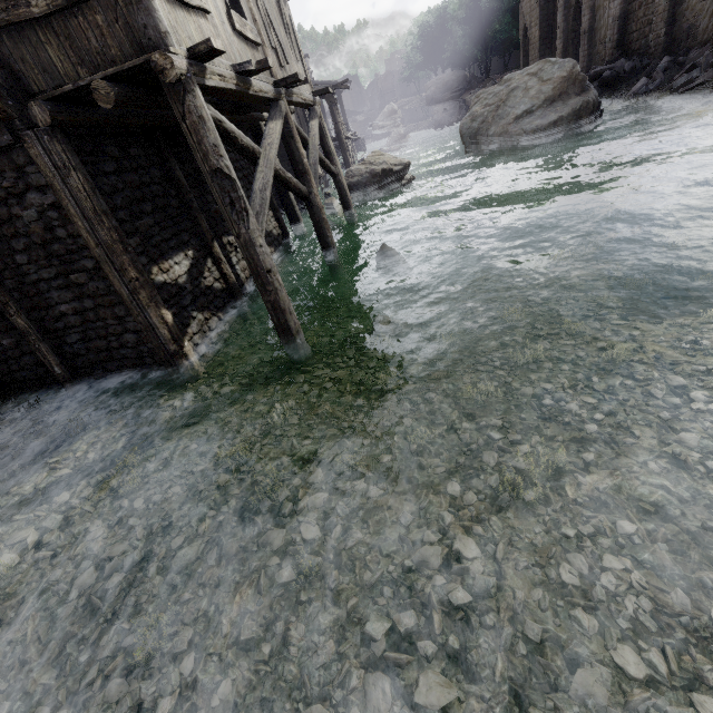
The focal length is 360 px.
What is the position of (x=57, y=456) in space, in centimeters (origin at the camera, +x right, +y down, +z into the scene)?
(-482, 161, 574)

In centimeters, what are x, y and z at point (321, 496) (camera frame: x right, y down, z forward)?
(-40, 161, 411)

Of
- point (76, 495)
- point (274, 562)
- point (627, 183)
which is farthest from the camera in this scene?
point (627, 183)

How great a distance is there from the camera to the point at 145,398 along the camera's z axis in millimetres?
6770

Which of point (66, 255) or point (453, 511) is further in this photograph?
point (66, 255)

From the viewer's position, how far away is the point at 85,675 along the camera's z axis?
3068 millimetres

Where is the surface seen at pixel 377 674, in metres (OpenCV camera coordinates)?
(0.15, 2.38, 2.67)

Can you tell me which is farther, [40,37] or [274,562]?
[40,37]

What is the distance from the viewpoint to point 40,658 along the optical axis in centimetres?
329

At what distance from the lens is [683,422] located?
3.83 meters

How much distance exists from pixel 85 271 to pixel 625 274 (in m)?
9.33

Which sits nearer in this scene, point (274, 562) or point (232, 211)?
point (274, 562)

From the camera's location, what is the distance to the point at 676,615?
8.43 ft

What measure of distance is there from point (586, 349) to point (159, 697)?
6139 mm

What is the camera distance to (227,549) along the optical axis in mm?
3824

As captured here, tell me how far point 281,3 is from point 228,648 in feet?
46.7

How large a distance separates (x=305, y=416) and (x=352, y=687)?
3.25 metres

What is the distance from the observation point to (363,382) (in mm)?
5797

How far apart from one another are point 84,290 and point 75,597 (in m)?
4.81

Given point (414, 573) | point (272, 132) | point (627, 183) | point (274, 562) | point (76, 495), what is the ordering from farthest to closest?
point (627, 183) > point (272, 132) > point (76, 495) > point (274, 562) > point (414, 573)

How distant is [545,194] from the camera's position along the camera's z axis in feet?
38.8

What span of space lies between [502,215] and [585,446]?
9.30 m

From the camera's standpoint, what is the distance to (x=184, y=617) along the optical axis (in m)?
3.34
